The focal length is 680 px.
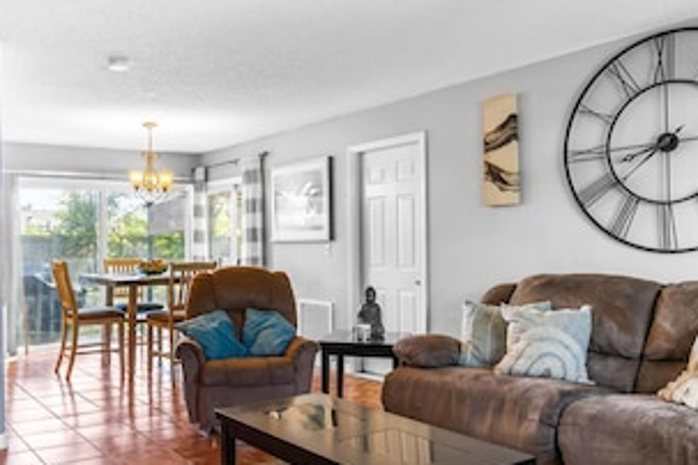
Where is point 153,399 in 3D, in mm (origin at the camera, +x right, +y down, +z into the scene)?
(-1423, 1207, 4684)

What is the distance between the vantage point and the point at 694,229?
3.83m

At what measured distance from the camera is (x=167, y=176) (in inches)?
256

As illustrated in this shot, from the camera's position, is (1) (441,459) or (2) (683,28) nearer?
(1) (441,459)

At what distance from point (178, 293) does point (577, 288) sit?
394 centimetres

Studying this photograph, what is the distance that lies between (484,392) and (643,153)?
163cm

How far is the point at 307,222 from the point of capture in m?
6.42

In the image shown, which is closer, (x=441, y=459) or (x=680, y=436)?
(x=441, y=459)

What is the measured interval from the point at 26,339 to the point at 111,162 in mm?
2138

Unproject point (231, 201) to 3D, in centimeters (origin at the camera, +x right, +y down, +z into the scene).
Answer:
(-137, -35, 761)

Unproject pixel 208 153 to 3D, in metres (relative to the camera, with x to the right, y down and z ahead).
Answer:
(-1.71, -0.95, 7.93)

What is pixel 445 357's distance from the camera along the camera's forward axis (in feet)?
12.6

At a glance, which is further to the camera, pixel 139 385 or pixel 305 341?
pixel 139 385

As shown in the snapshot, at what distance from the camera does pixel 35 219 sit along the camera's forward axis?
6.74m

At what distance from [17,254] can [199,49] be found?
3.91 m

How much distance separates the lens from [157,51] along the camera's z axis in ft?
12.8

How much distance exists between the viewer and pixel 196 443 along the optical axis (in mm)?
3709

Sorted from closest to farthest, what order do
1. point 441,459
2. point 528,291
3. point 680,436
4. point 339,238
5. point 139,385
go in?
1. point 441,459
2. point 680,436
3. point 528,291
4. point 139,385
5. point 339,238

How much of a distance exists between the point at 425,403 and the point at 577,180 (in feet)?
5.46

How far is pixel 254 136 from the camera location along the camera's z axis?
7.01 m

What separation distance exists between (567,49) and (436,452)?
282 centimetres

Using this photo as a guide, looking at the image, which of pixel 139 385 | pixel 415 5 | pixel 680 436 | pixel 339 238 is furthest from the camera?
pixel 339 238

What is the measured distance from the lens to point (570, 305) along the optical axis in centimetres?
386
